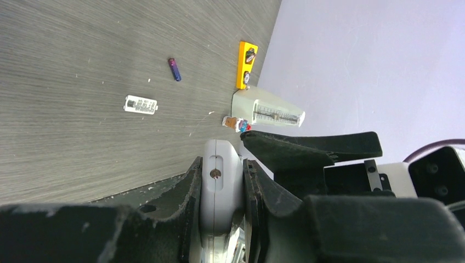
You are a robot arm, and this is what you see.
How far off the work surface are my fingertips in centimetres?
22.3 centimetres.
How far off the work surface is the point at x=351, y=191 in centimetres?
31.0 centimetres.
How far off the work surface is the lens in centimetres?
27.4 centimetres.
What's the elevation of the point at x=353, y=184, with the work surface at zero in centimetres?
30.9 centimetres.
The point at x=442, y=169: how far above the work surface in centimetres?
36.1 centimetres.
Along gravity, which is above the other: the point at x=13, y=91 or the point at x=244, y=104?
The point at x=244, y=104.
